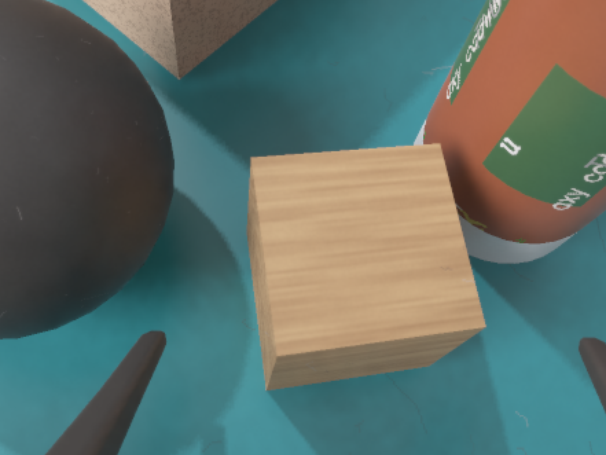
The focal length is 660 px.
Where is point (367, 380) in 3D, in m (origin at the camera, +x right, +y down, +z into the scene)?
(0.015, 0.036, 0.157)

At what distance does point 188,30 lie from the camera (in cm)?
16.9

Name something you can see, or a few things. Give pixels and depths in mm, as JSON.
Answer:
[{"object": "ball", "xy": [24, 165], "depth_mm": 104}, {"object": "block", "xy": [357, 264], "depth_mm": 125}]

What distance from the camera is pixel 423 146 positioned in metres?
0.14

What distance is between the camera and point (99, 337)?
0.509 ft

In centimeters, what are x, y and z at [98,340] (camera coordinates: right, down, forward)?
(-4.7, 2.6, 15.5)

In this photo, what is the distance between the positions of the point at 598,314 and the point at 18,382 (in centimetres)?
14.2

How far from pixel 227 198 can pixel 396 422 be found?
0.07 m

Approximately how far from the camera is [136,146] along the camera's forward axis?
11.8 centimetres

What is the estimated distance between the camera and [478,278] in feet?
0.56

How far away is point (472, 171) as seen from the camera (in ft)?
0.47

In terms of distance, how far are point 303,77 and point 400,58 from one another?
0.100 feet

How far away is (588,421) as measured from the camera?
158mm

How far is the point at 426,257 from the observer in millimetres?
127
